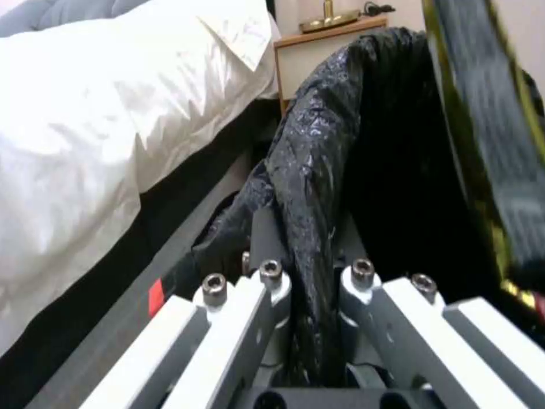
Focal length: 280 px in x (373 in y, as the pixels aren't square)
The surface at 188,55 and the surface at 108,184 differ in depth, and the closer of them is the surface at 108,184.
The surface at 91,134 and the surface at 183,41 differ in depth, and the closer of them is the surface at 91,134.
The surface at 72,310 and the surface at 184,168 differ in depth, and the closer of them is the surface at 72,310.
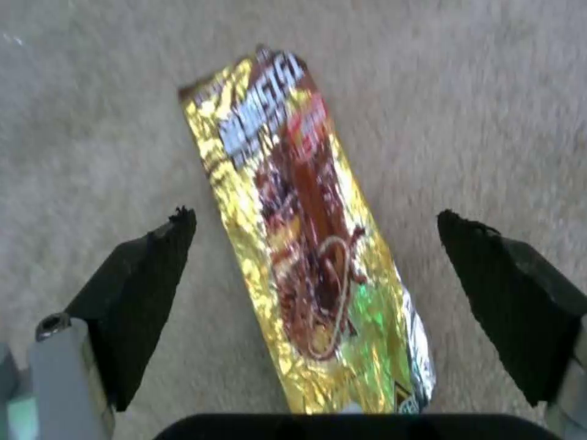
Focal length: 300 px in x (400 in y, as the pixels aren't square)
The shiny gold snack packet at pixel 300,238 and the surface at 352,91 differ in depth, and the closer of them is the shiny gold snack packet at pixel 300,238.
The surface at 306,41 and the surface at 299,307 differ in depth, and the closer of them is the surface at 299,307.
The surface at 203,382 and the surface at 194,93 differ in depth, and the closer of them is the surface at 203,382.
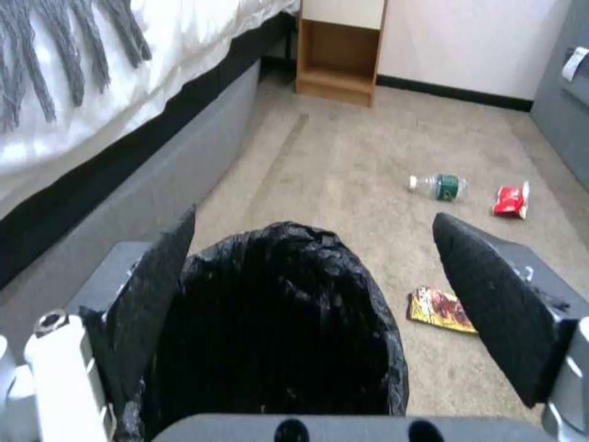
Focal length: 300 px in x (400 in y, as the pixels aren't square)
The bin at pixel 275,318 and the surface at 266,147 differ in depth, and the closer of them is the bin at pixel 275,318.
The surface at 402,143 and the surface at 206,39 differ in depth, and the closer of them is the surface at 206,39.
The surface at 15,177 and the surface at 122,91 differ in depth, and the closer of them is the surface at 15,177.
